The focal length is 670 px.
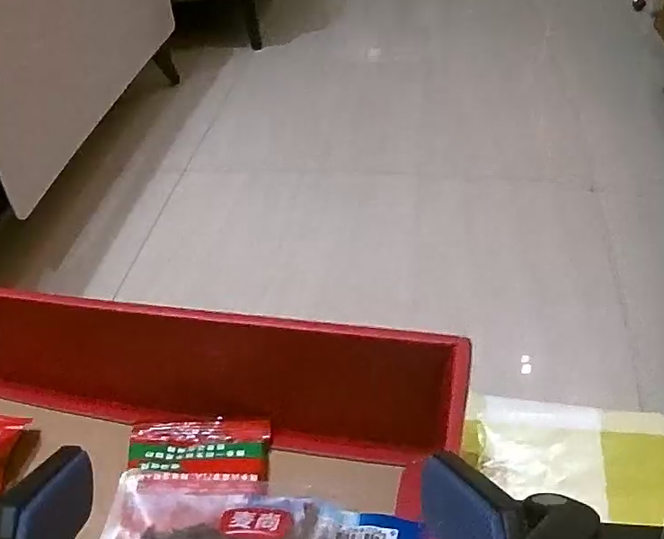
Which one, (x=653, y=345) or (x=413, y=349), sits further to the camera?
(x=653, y=345)

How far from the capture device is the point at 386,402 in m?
0.263

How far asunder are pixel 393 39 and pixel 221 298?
0.779m

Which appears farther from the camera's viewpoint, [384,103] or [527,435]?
[384,103]

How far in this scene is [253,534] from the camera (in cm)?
21.7

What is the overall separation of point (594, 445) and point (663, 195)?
0.709 meters

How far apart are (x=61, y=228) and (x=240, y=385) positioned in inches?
27.38

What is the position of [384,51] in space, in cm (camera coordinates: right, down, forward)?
(10.7, -42.1, 125.3)

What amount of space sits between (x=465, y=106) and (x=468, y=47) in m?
0.258

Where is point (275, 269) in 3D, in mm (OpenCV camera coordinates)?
(-66, -1, 788)

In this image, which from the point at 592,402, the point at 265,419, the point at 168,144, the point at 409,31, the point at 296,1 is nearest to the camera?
the point at 265,419

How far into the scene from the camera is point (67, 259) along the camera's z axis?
823 mm

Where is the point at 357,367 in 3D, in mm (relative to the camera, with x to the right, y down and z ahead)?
(10, 37, 253)

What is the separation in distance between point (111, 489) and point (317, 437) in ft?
0.302

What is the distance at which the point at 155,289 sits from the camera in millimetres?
772

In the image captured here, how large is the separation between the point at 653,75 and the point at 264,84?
2.457 ft

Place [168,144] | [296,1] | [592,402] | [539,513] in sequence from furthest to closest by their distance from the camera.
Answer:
[296,1]
[168,144]
[592,402]
[539,513]

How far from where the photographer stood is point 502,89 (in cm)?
111.4

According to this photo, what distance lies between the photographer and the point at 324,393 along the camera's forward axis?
0.265 meters

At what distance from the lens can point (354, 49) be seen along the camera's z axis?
1264mm

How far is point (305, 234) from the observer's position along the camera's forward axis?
0.833 metres

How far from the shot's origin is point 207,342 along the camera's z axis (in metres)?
0.260
